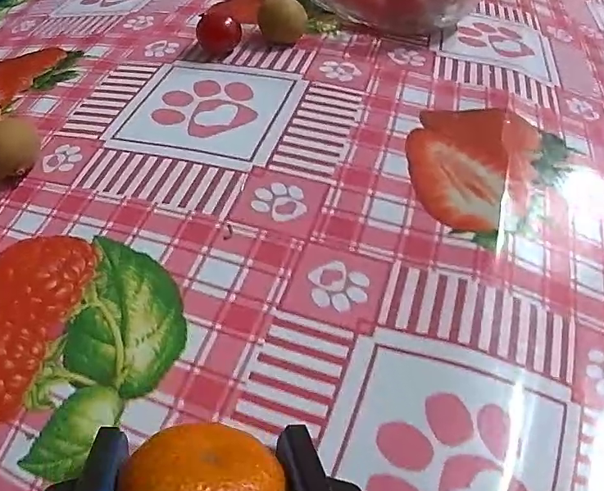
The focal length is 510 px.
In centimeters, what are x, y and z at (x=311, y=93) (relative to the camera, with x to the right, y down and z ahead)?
(0.6, -6.9, 22.3)

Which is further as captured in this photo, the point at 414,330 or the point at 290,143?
the point at 290,143

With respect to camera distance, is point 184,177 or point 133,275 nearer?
point 133,275

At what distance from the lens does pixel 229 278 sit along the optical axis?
15.9 centimetres

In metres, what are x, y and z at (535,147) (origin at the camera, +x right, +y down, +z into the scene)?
(0.106, -0.046, 0.206)

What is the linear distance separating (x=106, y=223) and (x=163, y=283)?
1.48 inches

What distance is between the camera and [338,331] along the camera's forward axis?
148 mm

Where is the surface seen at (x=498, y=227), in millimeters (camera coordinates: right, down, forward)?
(72, -8, 175)

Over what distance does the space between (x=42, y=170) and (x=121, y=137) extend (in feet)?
0.123

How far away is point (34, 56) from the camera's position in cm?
26.2

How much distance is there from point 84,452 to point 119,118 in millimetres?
152

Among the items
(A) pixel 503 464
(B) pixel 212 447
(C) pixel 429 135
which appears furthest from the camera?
(C) pixel 429 135

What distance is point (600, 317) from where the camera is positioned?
0.502 feet

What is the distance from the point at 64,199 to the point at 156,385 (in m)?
0.092

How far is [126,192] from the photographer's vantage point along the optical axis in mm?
184

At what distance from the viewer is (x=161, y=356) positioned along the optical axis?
141mm

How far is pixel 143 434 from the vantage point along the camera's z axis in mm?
125

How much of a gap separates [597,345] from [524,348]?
0.099ft

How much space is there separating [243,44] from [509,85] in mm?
139

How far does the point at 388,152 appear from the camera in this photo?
19.9 cm

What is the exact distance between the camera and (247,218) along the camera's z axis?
0.574ft

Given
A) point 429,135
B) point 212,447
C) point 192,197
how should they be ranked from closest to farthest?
point 212,447 → point 192,197 → point 429,135

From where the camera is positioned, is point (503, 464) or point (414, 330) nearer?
point (503, 464)
